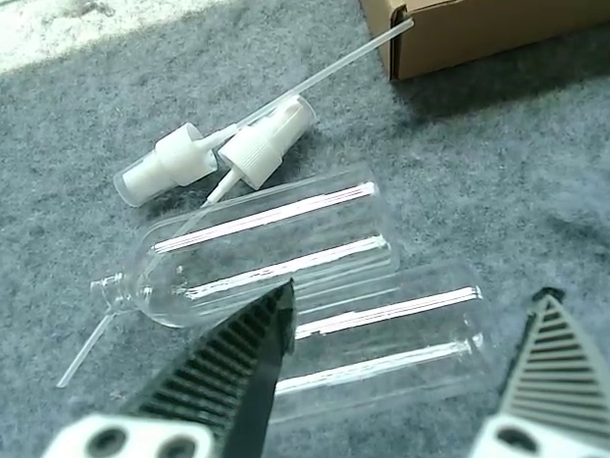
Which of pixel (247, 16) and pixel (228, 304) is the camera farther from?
From the camera's viewpoint, the farther of pixel (247, 16) and pixel (228, 304) is pixel (247, 16).

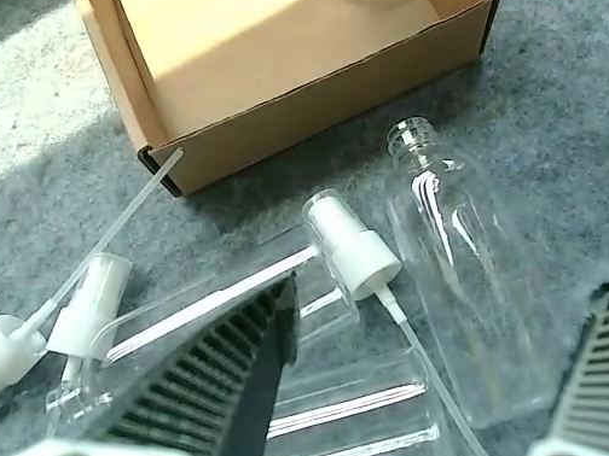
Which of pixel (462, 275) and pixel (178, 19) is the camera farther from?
From the camera's viewpoint, the farther of pixel (462, 275) and pixel (178, 19) is pixel (178, 19).

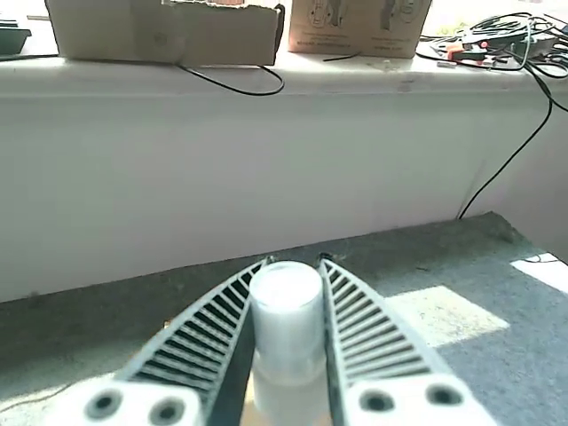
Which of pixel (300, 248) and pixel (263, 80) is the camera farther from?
From the camera's viewpoint, the farther of pixel (300, 248) and pixel (263, 80) is pixel (300, 248).

